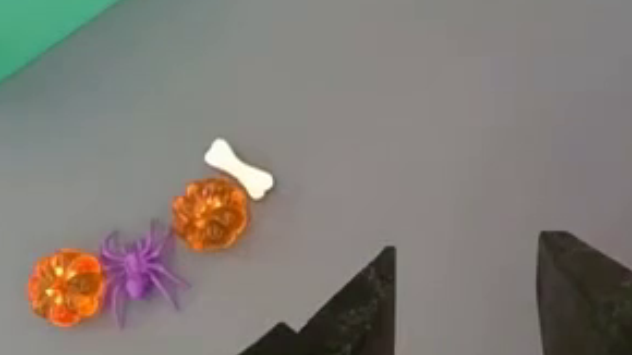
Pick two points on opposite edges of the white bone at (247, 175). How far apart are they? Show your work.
Real size ≈ 2.7 cm
Endpoints: (209, 145), (269, 192)
Size in pixels = √((269 - 209)² + (192 - 145)²) = 76 px
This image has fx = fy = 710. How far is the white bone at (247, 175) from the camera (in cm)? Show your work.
Depth = focal length · real size / size in pixels = 710 · 2.7 / 76 = 25.2 cm
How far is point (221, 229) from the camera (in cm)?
22.3
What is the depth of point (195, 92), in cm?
24.5
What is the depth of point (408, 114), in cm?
23.4
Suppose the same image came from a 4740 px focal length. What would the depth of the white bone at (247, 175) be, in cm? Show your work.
Depth = focal length · real size / size in pixels = 4740 · 2.7 / 76 = 168.4 cm
